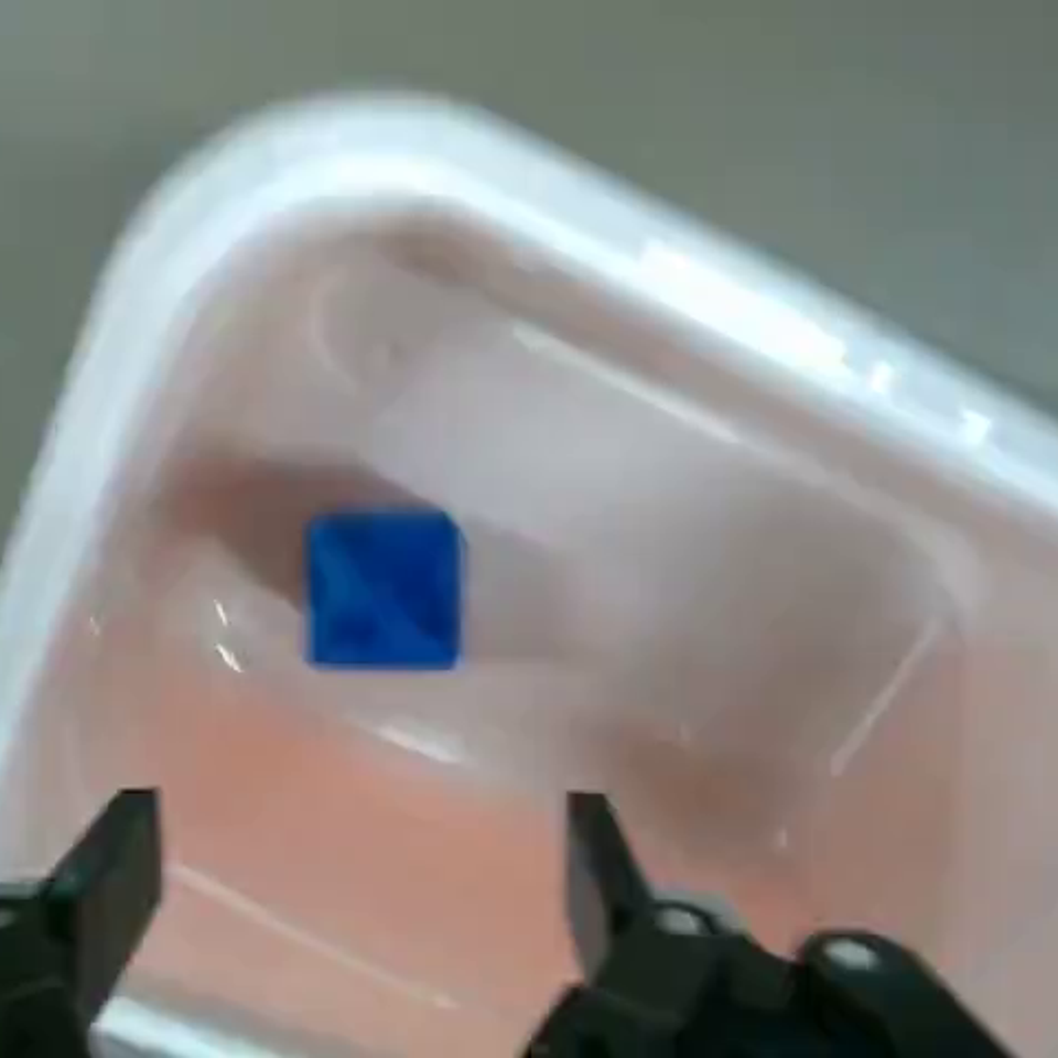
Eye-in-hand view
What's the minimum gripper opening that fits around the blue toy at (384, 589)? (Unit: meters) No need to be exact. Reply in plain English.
0.06 m or so.
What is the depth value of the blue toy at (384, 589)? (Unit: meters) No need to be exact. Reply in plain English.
Its depth is about 0.31 m.
